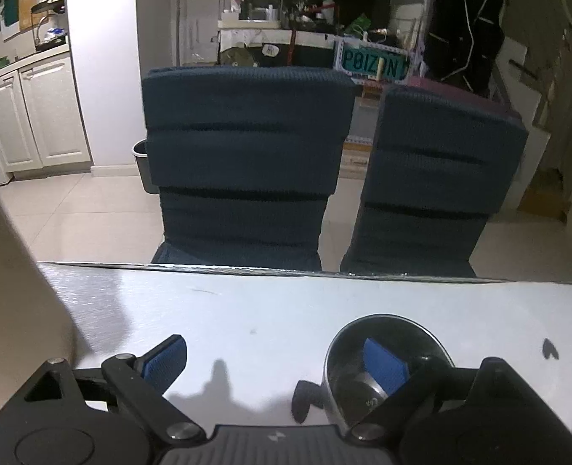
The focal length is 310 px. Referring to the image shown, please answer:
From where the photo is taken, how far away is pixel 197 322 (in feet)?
0.692

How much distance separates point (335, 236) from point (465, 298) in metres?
1.150

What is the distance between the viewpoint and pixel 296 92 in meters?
0.493

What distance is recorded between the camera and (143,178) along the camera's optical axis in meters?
1.565

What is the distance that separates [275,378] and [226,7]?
174.4cm

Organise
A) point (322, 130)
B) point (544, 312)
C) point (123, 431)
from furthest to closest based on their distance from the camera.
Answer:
point (322, 130)
point (544, 312)
point (123, 431)

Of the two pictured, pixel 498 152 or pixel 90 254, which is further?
pixel 90 254

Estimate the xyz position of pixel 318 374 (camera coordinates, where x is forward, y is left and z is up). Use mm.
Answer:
(189, -22, -91)

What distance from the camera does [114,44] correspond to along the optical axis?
1.255 m

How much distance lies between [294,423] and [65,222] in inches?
66.98

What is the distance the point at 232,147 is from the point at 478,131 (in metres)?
0.483

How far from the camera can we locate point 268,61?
1.444 metres

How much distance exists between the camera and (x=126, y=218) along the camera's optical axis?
4.678 feet

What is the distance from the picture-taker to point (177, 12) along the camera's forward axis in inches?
58.42

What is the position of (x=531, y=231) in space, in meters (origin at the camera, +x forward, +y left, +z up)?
(1.707, -1.714, 0.064)

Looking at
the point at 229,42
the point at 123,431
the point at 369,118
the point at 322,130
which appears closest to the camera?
the point at 123,431

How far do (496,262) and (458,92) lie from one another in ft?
2.948

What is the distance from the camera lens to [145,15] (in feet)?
4.083

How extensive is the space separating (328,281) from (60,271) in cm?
24.1

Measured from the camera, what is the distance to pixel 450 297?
0.250m

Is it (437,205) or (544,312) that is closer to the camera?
(544,312)

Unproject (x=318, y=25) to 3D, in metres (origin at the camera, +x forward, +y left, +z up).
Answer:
(1.359, -0.172, 1.069)

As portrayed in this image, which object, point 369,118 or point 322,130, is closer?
point 322,130
